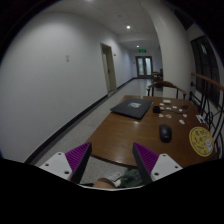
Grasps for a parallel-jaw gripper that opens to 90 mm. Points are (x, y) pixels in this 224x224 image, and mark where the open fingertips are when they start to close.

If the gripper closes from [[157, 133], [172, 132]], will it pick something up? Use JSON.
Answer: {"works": true}

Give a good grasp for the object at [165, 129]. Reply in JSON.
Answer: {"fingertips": [[157, 133], [172, 133]]}

